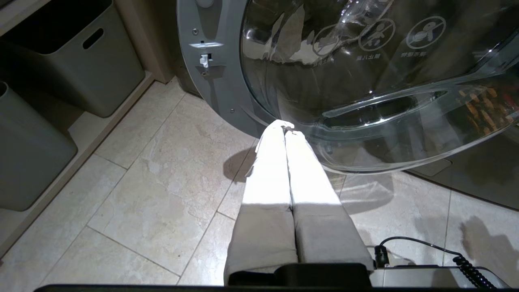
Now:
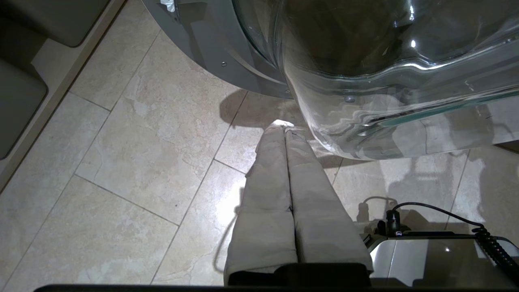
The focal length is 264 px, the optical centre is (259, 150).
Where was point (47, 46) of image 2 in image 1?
[83, 117]
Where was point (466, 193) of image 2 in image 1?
[455, 241]
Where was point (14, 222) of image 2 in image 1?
[19, 274]
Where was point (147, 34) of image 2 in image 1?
[165, 108]
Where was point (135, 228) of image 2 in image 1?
[137, 279]
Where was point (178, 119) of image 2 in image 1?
[186, 176]
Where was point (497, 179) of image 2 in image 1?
[480, 228]
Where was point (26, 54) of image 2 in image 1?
[65, 123]
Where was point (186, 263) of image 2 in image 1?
out of view
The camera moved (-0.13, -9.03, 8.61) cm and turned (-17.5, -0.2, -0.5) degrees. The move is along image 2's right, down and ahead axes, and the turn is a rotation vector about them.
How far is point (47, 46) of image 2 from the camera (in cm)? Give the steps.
Same point in image 1: (83, 117)
Lens distortion: small
With the camera's turn undone = (83, 117) rotated by (17.5, 0.2, 0.5) degrees = (69, 27)
Shift in x = 69 - 47 = 22 px
Pixels from centre = 69 - 259 = -190 px
Depth = (focal length × move right - pixels from centre × move ahead) / shift = (264 × (-0.13) - (-190) × 8.61) / 22 = (-34.32 - (-1635.9)) / 22 = 1601.58 / 22 = 72.8 cm
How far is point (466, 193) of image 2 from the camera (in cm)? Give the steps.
Same point in image 1: (455, 241)
Lens distortion: small
With the camera's turn undone = (455, 241) rotated by (17.5, 0.2, 0.5) degrees = (445, 159)
Shift in y = 159 - 193 = -34 px
Pixels from centre = 159 - 150 = 9 px
Depth = (focal length × move down - pixels from centre × move ahead) / shift = (264 × (-9.03) - 9 × 8.61) / (-34) = (-2383.92 - 77.49) / (-34) = -2461.41 / (-34) = 72.4 cm
